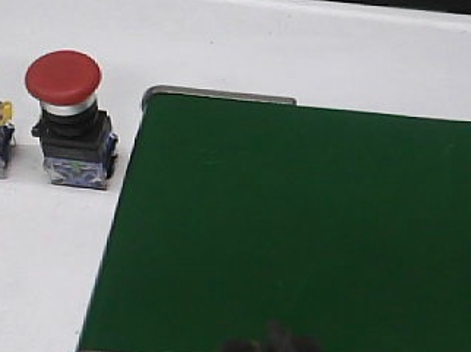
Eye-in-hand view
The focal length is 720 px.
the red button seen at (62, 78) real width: 4 centimeters
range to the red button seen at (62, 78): 37 centimeters
